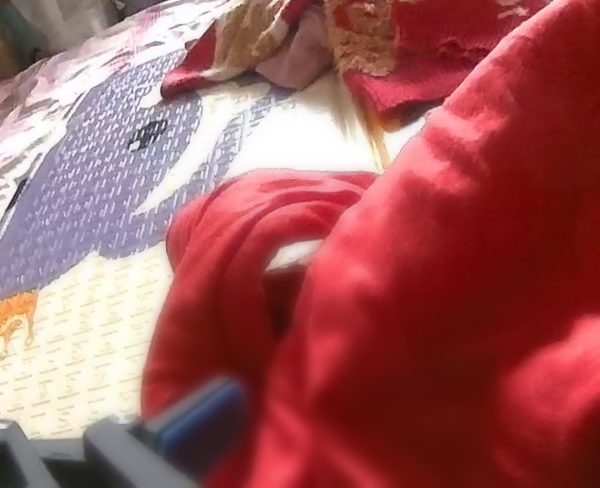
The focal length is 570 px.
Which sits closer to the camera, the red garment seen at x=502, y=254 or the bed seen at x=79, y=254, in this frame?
red garment

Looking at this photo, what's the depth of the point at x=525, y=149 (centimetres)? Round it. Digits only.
15

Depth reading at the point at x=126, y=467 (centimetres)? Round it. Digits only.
8

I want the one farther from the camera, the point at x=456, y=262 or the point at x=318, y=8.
point at x=318, y=8

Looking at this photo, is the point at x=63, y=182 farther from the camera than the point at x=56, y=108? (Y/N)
N

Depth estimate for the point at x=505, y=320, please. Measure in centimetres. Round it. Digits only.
15

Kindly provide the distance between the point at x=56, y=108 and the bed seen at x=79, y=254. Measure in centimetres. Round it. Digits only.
55

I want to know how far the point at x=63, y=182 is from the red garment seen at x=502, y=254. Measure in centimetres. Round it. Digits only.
53

